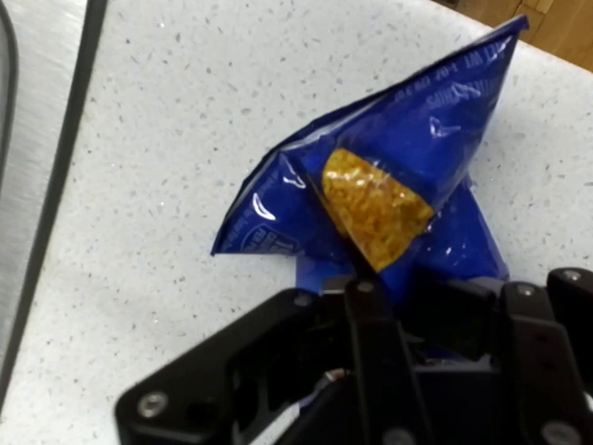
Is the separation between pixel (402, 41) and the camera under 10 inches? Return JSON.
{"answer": true}

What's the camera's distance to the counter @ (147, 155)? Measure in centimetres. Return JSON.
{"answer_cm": 21.9}

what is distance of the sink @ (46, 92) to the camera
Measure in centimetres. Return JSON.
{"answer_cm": 21.2}

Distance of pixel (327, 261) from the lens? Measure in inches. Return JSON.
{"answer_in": 5.9}

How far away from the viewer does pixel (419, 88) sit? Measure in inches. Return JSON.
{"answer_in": 5.2}

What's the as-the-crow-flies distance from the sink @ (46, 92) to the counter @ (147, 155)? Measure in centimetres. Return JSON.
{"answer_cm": 5.6}

